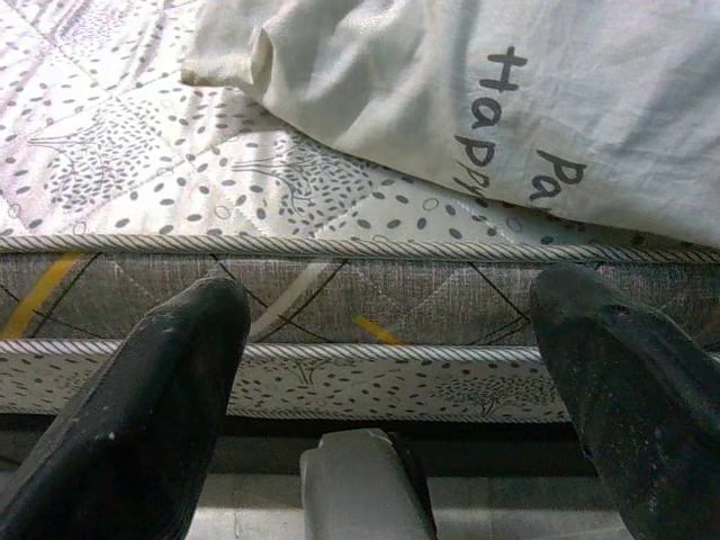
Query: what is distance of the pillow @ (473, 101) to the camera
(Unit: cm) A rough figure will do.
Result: 21
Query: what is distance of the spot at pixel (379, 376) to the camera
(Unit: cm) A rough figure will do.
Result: 32
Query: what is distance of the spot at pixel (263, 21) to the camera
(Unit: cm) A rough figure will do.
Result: 25
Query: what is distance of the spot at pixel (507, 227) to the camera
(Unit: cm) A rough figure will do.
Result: 26
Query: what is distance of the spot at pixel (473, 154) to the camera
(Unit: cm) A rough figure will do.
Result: 23
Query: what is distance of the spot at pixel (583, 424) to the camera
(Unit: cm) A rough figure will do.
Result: 8
